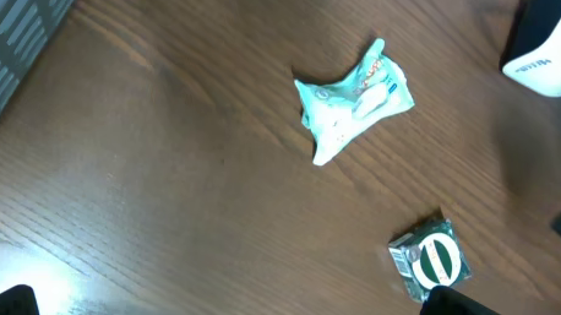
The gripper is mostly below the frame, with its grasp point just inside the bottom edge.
Does the end effector need a leftward or rightward shift to align with the teal packet at (348, 104)?
Right, as far as I can tell.
How far should the end effector advance along its axis to be level with the teal packet at (348, 104) (cm)?
That'd be 27.2 centimetres.
